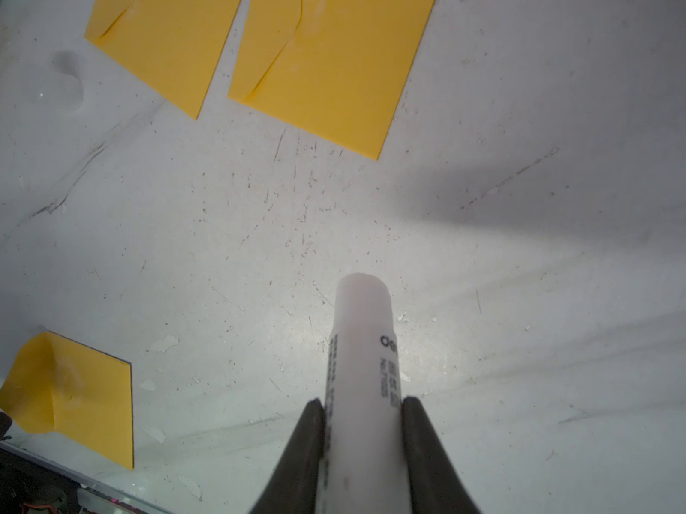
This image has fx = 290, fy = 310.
> Please verify whether the lens is less than 2 inches from the white glue stick at 364,357. Reply YES or NO.
NO
> Need depth of the spot at 223,126 from the camera. Reply in plain English.
Approximately 8.0 inches.
> Is the spot at 527,217 or the spot at 218,88 the nearer one? Reply in plain English.
The spot at 527,217.
> depth from camera for the spot at 336,449
Reply in plain English.
I'd estimate 2.9 inches.
> which of the spot at 98,381 and the spot at 568,233 does the camera see from farther away
Reply in plain English.
Farther: the spot at 98,381
